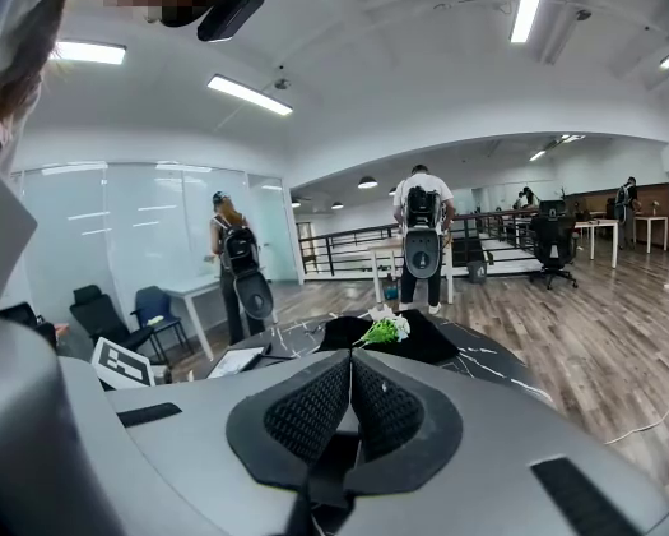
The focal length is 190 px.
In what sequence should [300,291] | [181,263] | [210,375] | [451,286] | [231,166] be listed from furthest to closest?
1. [300,291]
2. [231,166]
3. [181,263]
4. [451,286]
5. [210,375]

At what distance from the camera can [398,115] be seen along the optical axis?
7.955 feet

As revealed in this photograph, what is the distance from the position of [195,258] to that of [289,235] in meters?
1.978

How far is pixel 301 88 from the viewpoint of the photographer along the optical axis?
8.031ft

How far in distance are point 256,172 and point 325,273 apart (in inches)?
100.23

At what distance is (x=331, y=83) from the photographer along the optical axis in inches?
96.66

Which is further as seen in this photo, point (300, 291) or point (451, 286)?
point (300, 291)

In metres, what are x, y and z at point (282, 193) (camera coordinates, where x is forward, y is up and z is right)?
(3.818, 1.550, -1.113)

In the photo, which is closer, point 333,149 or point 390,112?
point 390,112

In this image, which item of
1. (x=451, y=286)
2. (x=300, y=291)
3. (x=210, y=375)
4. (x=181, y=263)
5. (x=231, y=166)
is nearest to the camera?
(x=210, y=375)

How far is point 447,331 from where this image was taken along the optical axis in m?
0.440

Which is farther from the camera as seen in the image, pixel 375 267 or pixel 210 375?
pixel 375 267

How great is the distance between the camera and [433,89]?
2.019m

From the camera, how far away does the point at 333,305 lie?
8.759 feet

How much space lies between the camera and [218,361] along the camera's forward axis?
18.95 inches

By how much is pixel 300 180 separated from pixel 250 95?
2.071 metres

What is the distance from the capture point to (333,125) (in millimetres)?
3023

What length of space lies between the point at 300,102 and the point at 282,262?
3.096 m

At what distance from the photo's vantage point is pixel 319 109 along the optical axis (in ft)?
10.018

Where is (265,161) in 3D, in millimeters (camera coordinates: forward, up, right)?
(3331, 2031, -1362)

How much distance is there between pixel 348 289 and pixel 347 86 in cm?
359.9

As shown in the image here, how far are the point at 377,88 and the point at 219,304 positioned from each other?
426.2 cm

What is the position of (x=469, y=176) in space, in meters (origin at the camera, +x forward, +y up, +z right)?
(3.642, 2.163, 3.190)
